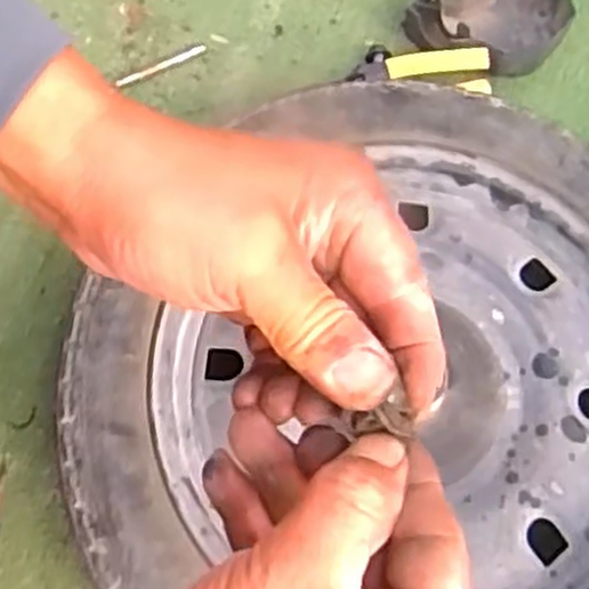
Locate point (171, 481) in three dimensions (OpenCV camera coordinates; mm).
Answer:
(-72, 108, 516)

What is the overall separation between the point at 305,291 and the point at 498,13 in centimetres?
58.8

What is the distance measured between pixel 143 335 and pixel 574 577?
0.293m

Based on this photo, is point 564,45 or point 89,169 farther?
point 564,45

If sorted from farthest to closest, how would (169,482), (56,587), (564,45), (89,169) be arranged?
(564,45)
(56,587)
(169,482)
(89,169)

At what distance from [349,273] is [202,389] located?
0.292 metres

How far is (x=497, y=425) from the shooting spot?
0.556 meters

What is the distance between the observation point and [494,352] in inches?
23.01

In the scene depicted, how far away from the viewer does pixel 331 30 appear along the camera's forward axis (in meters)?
0.742

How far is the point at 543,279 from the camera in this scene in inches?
24.14

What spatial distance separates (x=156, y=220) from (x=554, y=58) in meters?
0.582

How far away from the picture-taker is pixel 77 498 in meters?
0.514

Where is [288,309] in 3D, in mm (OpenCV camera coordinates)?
(-2, 4, 267)

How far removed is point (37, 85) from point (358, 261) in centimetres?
11.8

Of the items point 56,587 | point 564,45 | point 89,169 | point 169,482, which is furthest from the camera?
point 564,45

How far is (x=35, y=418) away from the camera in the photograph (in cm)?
60.2

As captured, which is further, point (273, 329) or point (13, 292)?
point (13, 292)

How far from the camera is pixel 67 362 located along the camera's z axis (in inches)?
21.11

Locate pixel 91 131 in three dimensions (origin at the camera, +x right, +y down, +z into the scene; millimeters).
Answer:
(-64, -51, 264)

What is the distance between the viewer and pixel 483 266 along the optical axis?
588 millimetres

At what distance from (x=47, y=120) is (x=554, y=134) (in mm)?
430

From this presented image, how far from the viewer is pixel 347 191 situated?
0.278 metres
